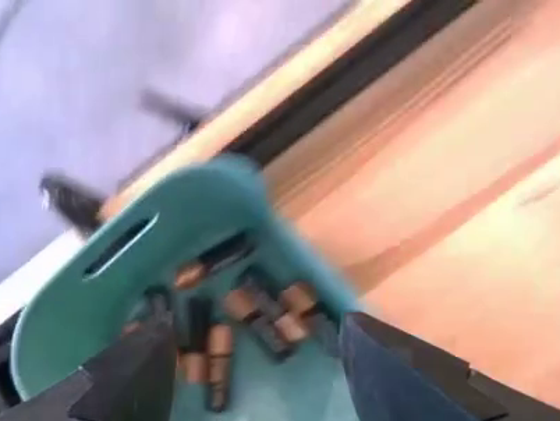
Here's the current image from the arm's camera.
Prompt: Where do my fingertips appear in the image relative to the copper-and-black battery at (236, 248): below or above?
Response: Below.

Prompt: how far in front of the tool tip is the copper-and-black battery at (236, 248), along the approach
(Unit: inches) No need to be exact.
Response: Roughly 6 in.

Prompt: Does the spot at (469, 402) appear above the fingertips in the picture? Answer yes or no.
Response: No.

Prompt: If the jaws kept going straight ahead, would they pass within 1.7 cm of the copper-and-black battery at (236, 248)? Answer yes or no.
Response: No.

